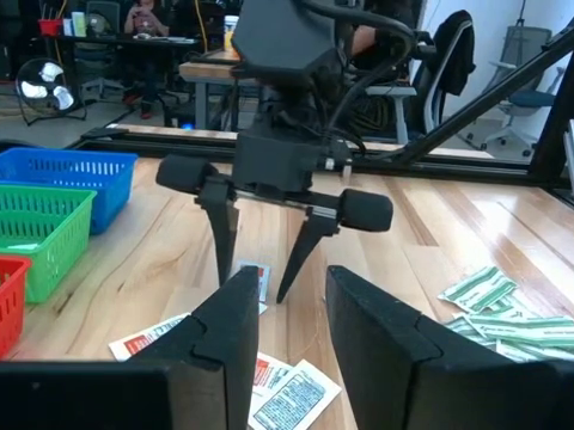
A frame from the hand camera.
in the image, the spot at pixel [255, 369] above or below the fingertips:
below
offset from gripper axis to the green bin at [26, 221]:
9 inches to the left / 3 inches down
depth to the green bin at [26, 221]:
15 inches
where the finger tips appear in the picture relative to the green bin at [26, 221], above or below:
below
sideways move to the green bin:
9 inches to the left
